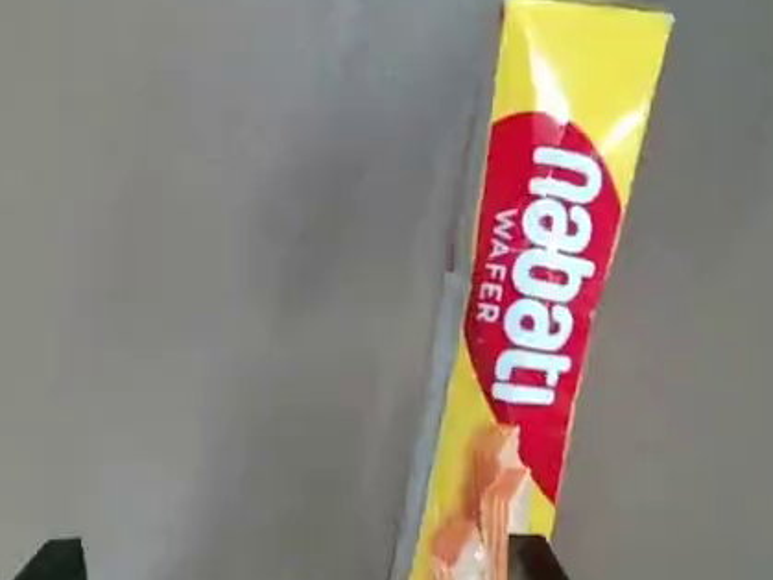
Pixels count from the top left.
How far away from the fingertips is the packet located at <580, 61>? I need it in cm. 11.7
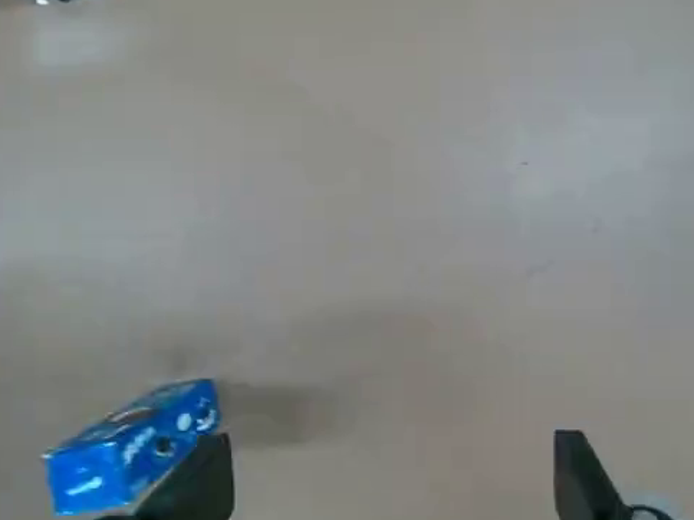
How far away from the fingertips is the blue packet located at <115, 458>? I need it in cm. 39.6
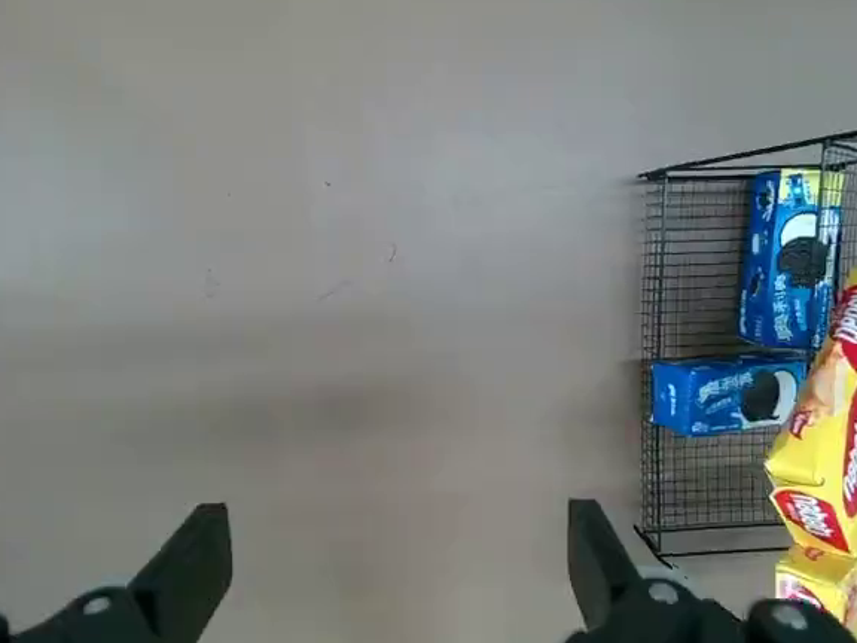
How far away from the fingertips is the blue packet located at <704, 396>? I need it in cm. 44.0
